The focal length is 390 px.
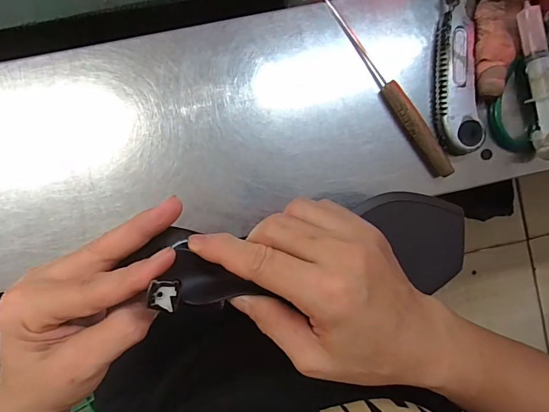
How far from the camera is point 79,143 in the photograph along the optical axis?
35.2 centimetres

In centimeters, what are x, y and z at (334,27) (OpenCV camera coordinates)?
(5.6, -16.5, 36.5)

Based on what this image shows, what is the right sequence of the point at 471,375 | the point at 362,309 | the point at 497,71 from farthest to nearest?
the point at 497,71
the point at 471,375
the point at 362,309

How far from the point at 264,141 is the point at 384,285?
0.652 feet

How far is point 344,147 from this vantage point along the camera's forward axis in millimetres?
365

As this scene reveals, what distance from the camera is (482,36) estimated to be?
357 mm

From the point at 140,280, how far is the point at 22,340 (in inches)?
2.77

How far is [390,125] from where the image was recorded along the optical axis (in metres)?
0.368

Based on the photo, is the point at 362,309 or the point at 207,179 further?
the point at 207,179

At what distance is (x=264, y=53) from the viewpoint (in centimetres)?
36.1

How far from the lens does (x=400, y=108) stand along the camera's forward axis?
0.354 metres

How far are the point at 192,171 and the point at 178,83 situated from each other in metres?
0.081

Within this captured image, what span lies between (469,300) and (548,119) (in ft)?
3.341

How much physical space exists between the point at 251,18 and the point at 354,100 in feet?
0.392

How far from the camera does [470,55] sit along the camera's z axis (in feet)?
1.156

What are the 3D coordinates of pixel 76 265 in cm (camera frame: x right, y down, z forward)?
(-11.1, 3.3, 21.9)

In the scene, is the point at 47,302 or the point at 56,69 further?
the point at 56,69

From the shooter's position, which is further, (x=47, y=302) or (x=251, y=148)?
(x=251, y=148)

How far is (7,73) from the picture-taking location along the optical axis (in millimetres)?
351

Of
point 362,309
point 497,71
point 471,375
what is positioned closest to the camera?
point 362,309

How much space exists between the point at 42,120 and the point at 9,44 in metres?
0.080

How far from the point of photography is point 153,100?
1.171 ft

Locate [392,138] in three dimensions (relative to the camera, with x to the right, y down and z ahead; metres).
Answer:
(0.111, -0.064, 0.367)
